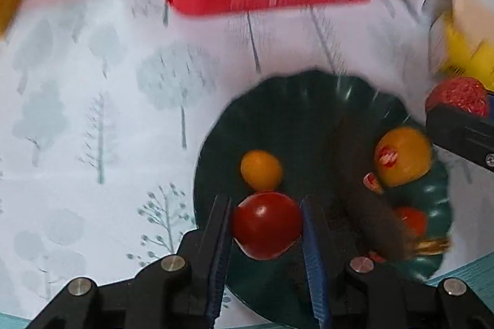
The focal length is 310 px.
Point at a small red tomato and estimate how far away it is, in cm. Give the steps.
Position in the image: (267, 221)
Edges: (240, 246), (293, 200)
Size in pixels = √((293 − 240)² + (246 − 200)²) = 70 px
True size ≈ 2.7 cm
Depth = focal length × true size / size in pixels = 310 × 2.7 / 70 = 12.0 cm
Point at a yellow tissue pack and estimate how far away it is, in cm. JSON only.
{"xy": [469, 37], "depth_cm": 31.0}
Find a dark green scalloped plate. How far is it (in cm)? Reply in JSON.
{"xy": [287, 116], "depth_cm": 29.5}
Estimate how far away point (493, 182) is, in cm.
30.5
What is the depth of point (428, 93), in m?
0.349
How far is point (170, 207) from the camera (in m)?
0.254
